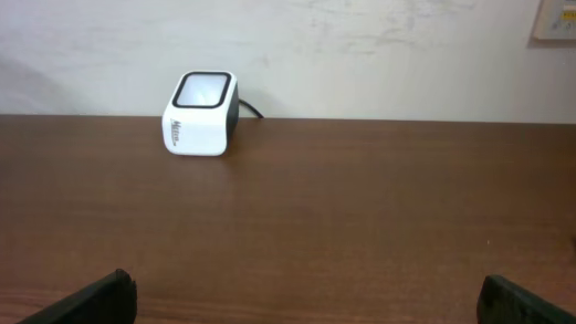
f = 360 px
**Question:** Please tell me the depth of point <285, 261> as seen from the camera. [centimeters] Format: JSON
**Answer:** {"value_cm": 33.6}

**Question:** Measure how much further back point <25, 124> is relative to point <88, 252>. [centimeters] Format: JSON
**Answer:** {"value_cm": 27.5}

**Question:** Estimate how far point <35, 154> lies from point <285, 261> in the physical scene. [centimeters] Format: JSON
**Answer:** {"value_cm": 42.5}

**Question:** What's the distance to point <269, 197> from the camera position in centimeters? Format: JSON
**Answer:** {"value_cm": 42.6}

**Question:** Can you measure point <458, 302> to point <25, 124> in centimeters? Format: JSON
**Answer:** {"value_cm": 70.2}

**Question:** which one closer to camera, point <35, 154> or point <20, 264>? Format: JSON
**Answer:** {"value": "point <20, 264>"}

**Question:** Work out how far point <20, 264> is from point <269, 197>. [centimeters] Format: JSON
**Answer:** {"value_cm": 24.7}

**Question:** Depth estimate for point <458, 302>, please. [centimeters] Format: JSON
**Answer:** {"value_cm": 28.8}

